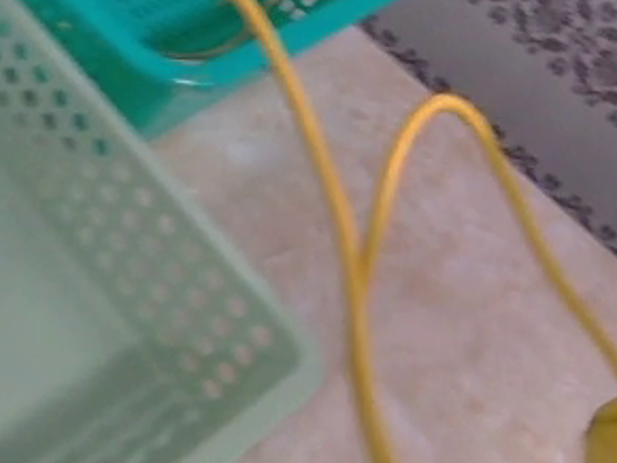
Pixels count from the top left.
Q: How far away from the viewer does the spot at pixel (530, 444) sit?
A: 45.8 centimeters
Q: Looking at this photo, what's the depth of the spot at pixel (24, 447)?
A: 32.7 centimeters
Q: please estimate depth for the spot at pixel (447, 440)
A: 43.2 centimeters
Q: How do the spot at pixel (194, 145) and the spot at pixel (56, 434) compare, which is closer to the camera?
A: The spot at pixel (56, 434)
Q: Please determine how far apart the spot at pixel (473, 232) and the spot at pixel (24, 447) are.
A: 31.5 centimeters
Q: I'd like the distance from the camera to the spot at pixel (262, 355).
A: 33.0 centimeters
